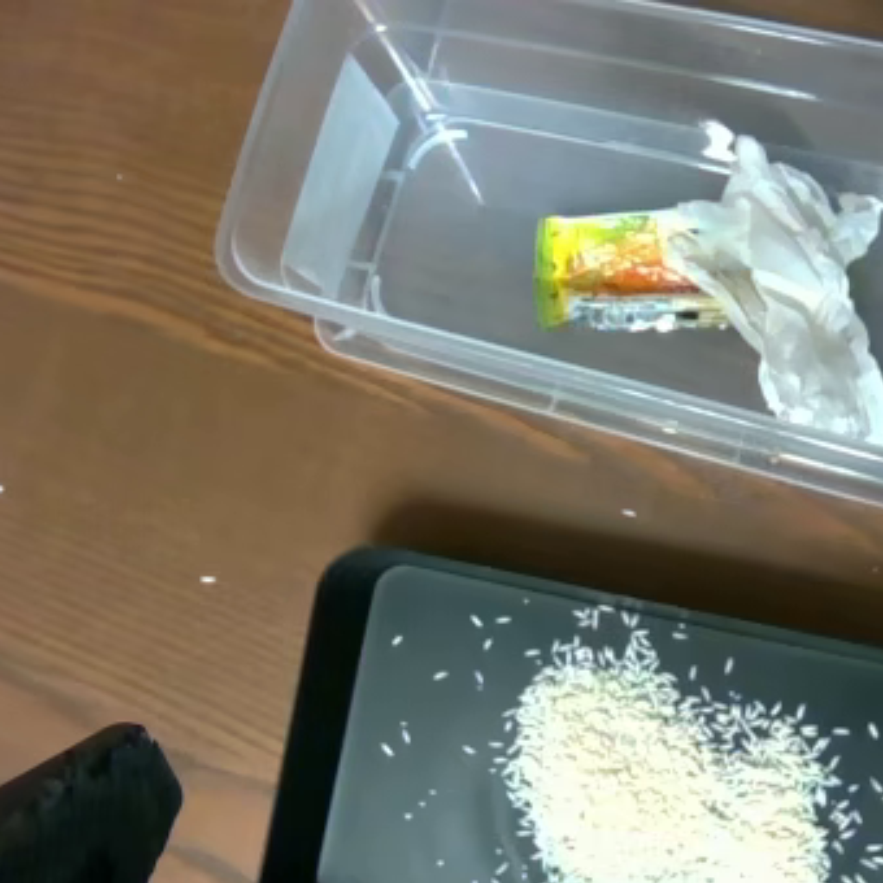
hmm, the yellow-green wrapper located at x=611, y=271... left of my hand or right?
a. left
b. right
-> b. right
How far back from the lens is the yellow-green wrapper located at x=611, y=271?
a. 14 inches
b. 7 inches
c. 10 inches
-> a. 14 inches
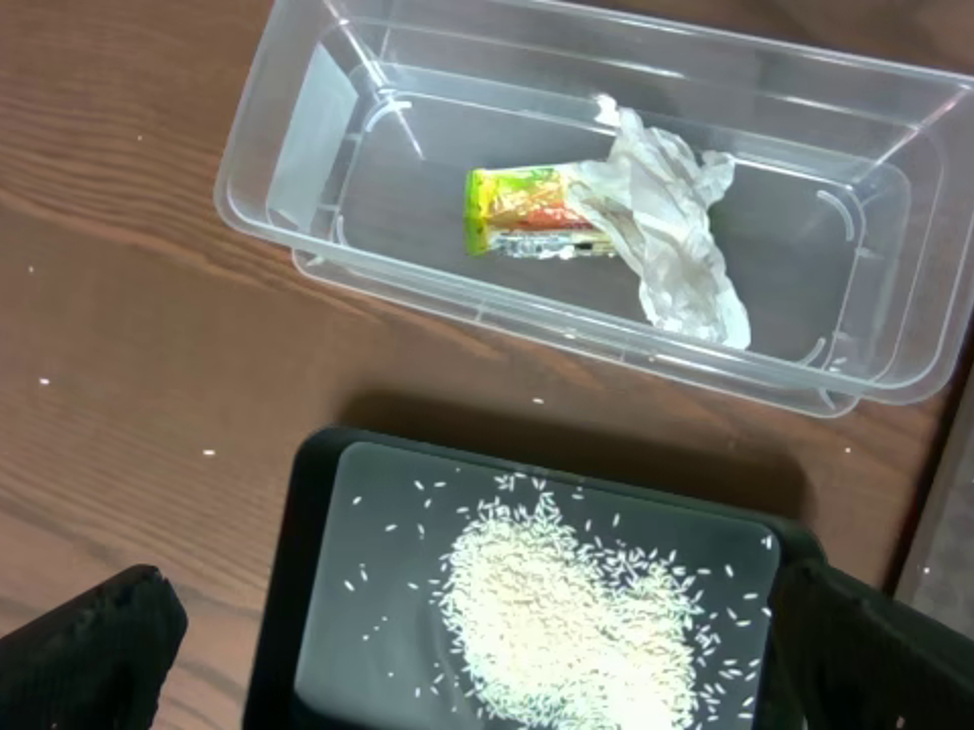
hmm, the yellow-green wrapper located at x=528, y=213... left of my hand or right?
a. right
b. left
-> a. right
How far back from the lens is the black tray located at x=321, y=589?
a. 153 inches
b. 71 inches
c. 33 inches
d. 15 inches
-> d. 15 inches
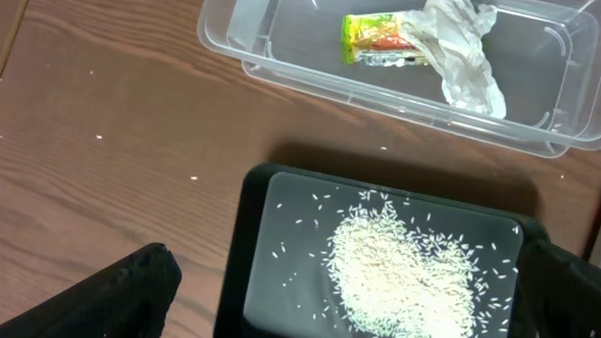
hmm, the black tray located at x=258, y=256... left of my hand or right?
a. right
b. left
-> b. left
How far back from the lens is the black tray located at x=258, y=256?
a. 28 inches
b. 53 inches
c. 15 inches
d. 8 inches
-> c. 15 inches
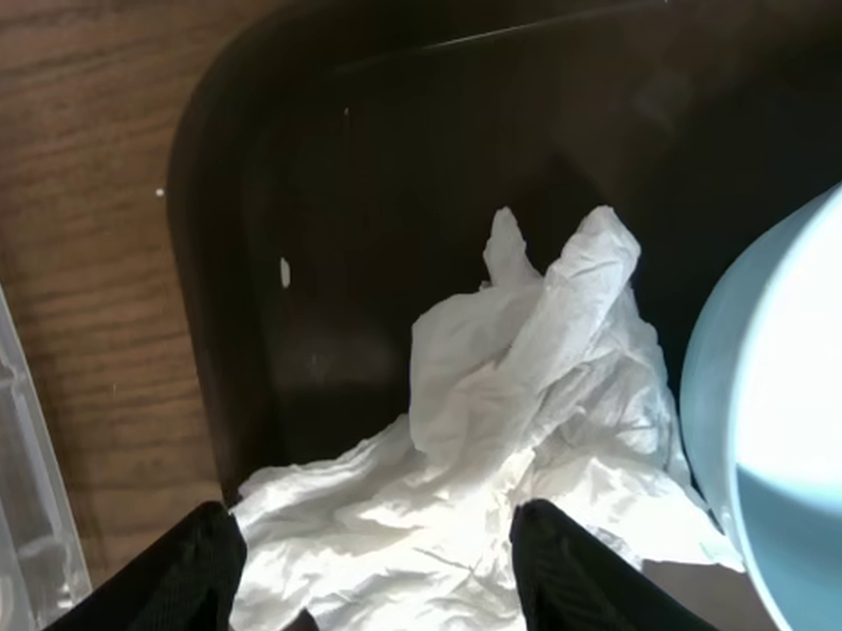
hmm, the light-blue bowl located at x=832, y=397... left of my hand or right?
a. right
b. left
-> a. right
How far back from the lens is the light-blue bowl located at x=832, y=397?
a. 11 inches
b. 6 inches
-> b. 6 inches
